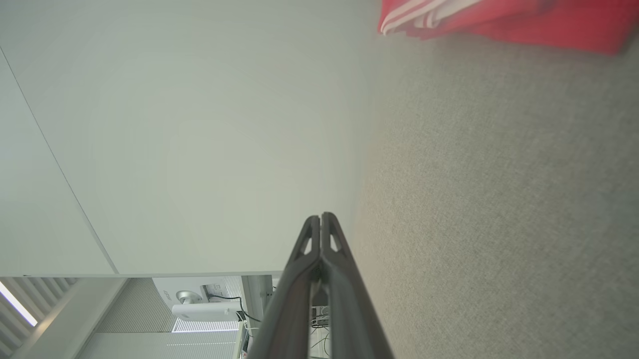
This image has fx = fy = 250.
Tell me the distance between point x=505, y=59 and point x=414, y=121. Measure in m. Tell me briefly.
Roughly 0.111 m in a straight line.

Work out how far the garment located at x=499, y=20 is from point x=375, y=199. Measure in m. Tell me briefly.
Looks like 0.268 m.

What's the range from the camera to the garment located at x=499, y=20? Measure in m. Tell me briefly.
I'd estimate 0.126 m.

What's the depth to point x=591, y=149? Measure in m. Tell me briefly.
0.102 m, roughly.

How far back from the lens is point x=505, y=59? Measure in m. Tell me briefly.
0.144 m or so.

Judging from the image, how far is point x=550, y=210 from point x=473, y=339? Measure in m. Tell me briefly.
It's about 0.111 m.

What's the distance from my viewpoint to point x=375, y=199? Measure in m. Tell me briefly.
Looks like 0.367 m.

